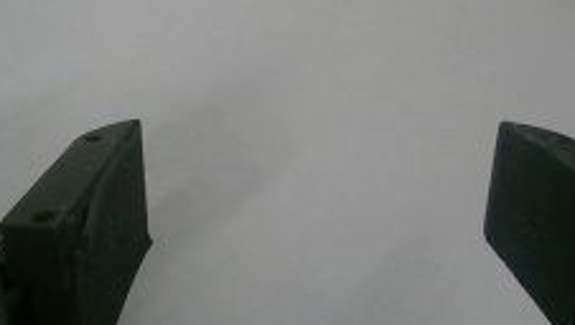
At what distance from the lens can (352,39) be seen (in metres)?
0.190

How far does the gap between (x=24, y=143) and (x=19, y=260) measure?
74 millimetres

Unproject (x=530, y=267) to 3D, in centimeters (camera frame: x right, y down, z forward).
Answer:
(4.0, 1.7, 9.3)

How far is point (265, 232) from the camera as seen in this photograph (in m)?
0.152

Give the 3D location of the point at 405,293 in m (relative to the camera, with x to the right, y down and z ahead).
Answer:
(0.035, 0.039, 0.165)

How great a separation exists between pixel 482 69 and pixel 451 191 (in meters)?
0.058

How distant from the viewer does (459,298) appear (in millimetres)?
173

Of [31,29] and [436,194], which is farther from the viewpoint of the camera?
[436,194]

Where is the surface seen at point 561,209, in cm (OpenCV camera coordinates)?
(4.2, 0.7, 8.6)

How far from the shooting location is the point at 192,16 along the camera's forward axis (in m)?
0.165

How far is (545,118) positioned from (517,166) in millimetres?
141

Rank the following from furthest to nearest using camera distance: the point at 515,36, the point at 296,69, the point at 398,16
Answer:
the point at 515,36 → the point at 398,16 → the point at 296,69

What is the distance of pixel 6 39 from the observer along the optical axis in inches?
5.44

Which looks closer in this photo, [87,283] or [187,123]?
[87,283]

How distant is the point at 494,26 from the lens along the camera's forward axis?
0.228 m

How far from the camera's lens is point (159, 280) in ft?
0.444

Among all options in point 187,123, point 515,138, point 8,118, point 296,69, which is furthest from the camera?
point 296,69

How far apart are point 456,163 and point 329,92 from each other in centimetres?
5.2

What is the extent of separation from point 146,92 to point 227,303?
0.061 m

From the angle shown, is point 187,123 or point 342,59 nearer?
point 187,123

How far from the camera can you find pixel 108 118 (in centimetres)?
14.3

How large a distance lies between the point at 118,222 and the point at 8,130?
2.51 inches

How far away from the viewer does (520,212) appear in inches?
3.78
